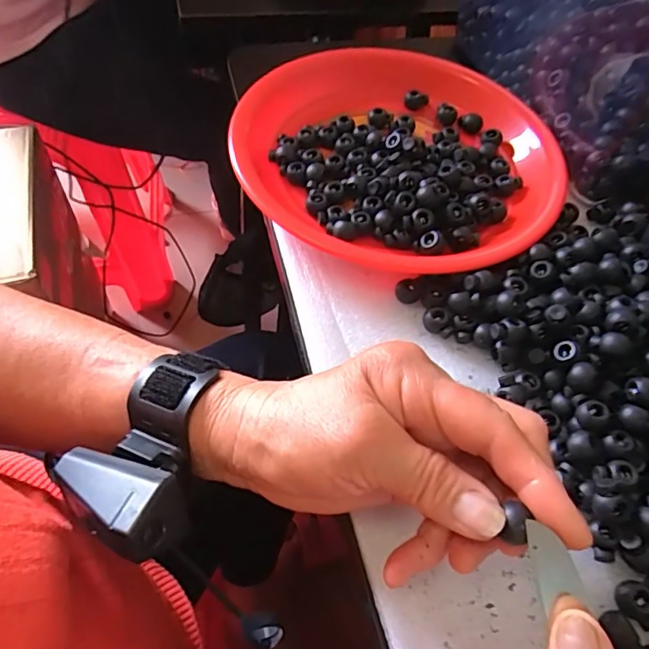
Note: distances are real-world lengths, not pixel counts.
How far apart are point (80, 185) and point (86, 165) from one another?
0.152ft

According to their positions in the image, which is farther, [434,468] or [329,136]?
[329,136]

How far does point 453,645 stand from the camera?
22.6 centimetres

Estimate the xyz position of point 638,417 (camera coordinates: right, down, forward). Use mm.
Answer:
(158, 47, 264)

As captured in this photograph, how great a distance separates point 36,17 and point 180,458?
0.737 m

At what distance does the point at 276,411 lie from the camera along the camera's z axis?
22.1 cm

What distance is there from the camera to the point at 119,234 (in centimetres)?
99.1

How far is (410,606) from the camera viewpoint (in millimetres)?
232

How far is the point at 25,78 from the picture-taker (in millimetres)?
746

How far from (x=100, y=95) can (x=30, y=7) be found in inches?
5.24

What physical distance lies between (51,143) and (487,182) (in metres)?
0.722

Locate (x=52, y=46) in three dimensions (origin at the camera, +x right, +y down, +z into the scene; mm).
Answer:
(-382, -391, 733)

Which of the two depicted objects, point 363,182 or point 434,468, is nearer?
point 434,468

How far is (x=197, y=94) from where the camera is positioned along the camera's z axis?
802mm

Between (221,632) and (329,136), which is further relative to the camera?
(221,632)

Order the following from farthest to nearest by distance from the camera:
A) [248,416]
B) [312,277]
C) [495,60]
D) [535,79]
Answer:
[495,60]
[535,79]
[312,277]
[248,416]

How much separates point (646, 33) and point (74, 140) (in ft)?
2.525

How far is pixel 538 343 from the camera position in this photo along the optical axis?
0.968 feet

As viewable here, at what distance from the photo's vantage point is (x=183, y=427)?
24.0cm

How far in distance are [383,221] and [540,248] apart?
0.098 m

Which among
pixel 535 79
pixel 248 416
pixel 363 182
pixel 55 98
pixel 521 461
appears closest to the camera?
pixel 521 461

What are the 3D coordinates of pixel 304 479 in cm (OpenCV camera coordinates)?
(-0.8, 6.2, 21.1)

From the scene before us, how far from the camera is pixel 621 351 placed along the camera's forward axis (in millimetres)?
276
